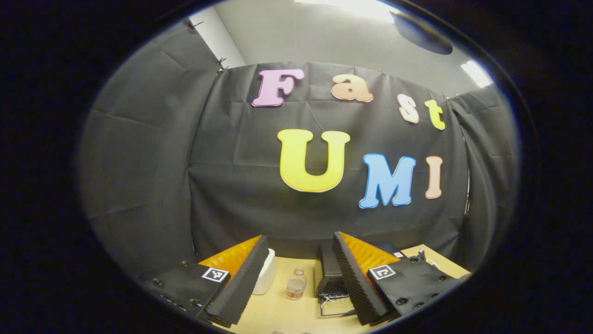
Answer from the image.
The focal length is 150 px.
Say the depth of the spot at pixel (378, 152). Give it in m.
Around 0.697 m.
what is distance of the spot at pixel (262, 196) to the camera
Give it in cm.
About 69.6 cm from the camera.
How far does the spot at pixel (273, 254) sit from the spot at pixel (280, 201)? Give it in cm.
The distance is about 29.0 cm.
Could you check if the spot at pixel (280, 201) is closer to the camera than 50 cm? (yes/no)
No
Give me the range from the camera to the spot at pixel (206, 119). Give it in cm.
About 72.5 cm.
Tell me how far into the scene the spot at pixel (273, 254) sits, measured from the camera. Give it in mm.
Maybe 512 mm.
